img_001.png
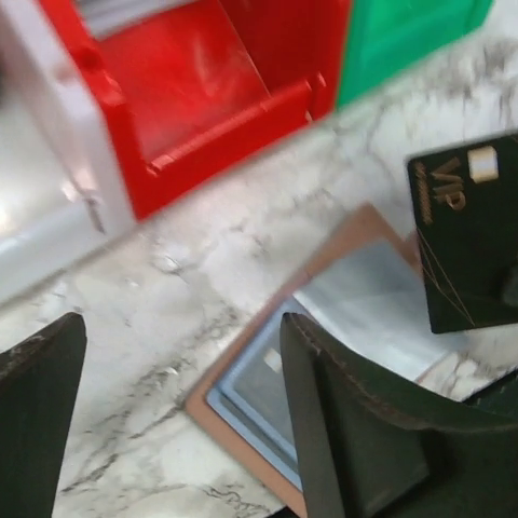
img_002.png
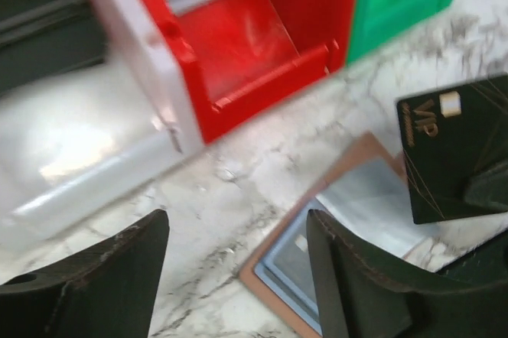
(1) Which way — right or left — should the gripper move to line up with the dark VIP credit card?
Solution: right
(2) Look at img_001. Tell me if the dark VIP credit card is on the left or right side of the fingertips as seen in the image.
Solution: right
